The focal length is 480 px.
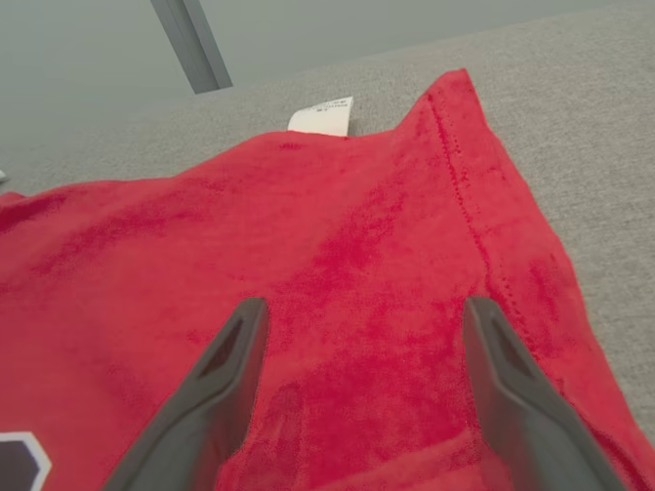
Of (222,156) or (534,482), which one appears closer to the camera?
(534,482)

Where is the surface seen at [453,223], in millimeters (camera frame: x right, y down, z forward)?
(41, -7, 156)

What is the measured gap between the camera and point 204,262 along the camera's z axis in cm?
17.1

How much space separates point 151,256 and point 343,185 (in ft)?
0.24

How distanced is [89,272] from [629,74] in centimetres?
24.3

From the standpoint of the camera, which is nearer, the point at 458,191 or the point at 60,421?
the point at 60,421

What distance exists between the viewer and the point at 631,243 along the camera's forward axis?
5.38 inches

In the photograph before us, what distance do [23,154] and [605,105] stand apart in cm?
31.9

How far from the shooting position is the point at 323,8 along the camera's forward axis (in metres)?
0.56

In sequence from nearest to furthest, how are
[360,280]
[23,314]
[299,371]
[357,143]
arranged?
[299,371], [360,280], [23,314], [357,143]

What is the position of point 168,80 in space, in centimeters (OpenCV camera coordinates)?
(-20.6, -21.4, 64.8)

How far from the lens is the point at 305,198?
0.609 feet

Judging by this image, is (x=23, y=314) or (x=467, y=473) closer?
(x=467, y=473)

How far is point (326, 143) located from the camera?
0.654 ft

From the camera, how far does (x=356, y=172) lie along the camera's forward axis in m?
0.19

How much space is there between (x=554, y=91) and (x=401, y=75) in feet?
0.28

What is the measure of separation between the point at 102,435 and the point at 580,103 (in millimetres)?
214

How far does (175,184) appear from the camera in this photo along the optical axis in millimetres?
195

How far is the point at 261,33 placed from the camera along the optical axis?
58.7cm

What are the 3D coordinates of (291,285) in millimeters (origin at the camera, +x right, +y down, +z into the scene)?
(-11, 13, 152)

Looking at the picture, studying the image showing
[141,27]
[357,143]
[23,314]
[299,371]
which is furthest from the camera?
[141,27]

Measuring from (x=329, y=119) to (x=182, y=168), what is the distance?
74mm

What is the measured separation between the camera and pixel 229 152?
20.0 cm
